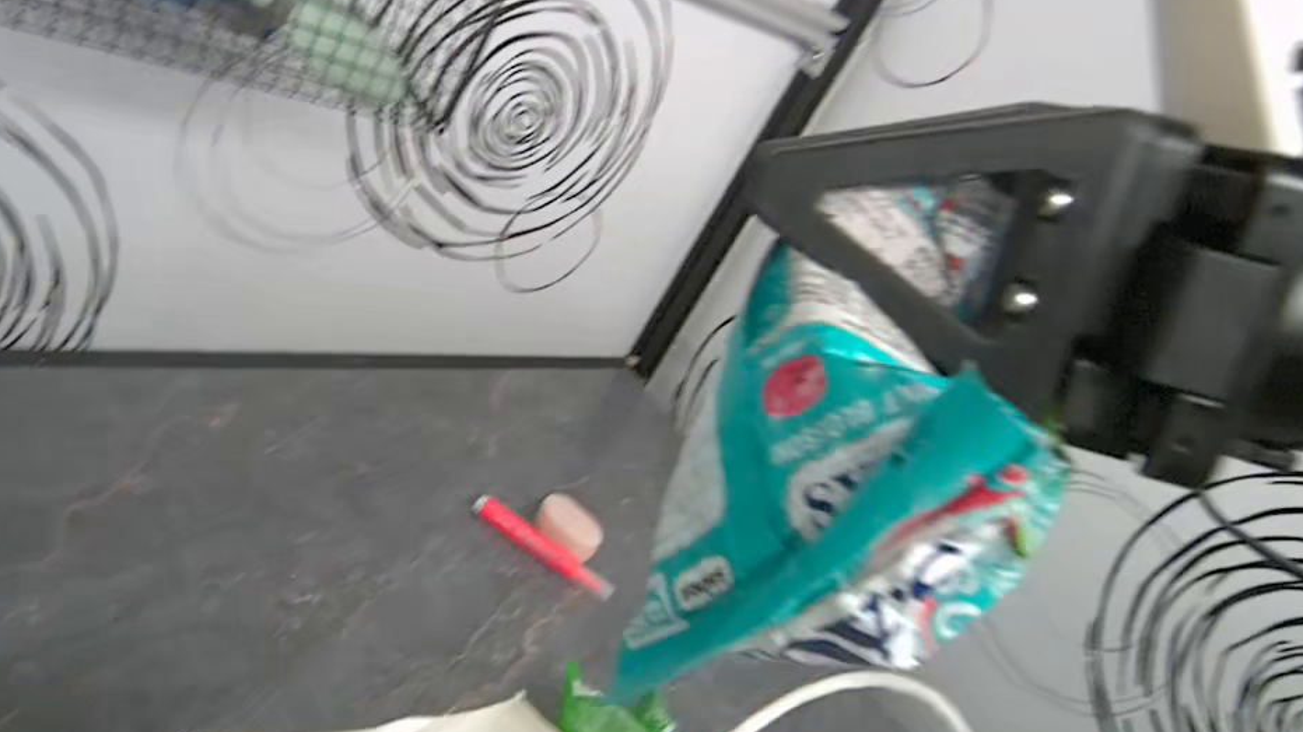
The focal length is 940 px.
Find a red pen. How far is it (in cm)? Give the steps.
Pixel: (493, 510)
Edges: (477, 500), (606, 596)
Span in pixels = √((606 - 477)² + (596 - 500)²) = 161 px
Actual span ≈ 13.1 cm
Distance = focal length × actual span / span in pixels = 940 × 13.1 / 161 = 76.5 cm
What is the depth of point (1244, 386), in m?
0.19
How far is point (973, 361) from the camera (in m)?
0.21
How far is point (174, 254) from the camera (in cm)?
74.5
